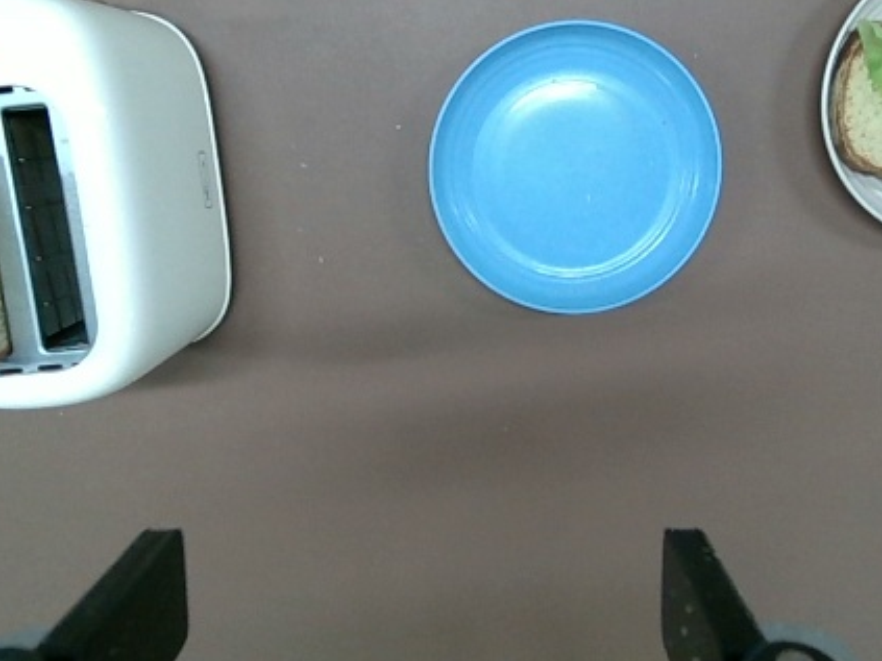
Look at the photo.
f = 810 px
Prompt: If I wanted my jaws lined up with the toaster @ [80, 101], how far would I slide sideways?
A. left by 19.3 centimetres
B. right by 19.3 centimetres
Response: A. left by 19.3 centimetres

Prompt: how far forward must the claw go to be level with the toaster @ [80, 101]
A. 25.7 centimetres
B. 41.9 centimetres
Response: A. 25.7 centimetres

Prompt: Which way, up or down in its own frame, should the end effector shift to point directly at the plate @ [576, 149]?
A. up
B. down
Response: A. up

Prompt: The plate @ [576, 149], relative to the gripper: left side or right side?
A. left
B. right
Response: B. right

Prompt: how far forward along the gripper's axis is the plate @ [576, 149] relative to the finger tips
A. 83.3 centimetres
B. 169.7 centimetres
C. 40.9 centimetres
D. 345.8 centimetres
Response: C. 40.9 centimetres

